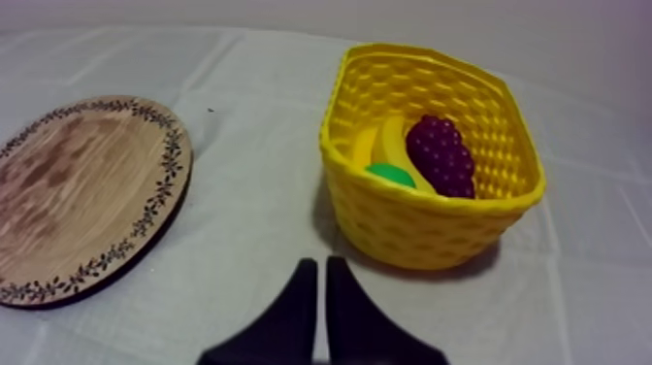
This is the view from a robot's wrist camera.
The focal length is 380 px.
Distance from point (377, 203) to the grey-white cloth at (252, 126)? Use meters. 0.228
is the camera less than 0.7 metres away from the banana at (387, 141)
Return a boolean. true
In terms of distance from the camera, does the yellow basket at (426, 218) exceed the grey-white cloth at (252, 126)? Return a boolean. false
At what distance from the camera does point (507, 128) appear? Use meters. 0.347
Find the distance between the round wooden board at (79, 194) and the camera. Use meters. 0.325
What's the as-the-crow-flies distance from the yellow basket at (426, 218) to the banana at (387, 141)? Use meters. 0.142
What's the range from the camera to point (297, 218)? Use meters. 0.343
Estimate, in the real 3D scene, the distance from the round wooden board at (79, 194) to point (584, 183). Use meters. 0.605
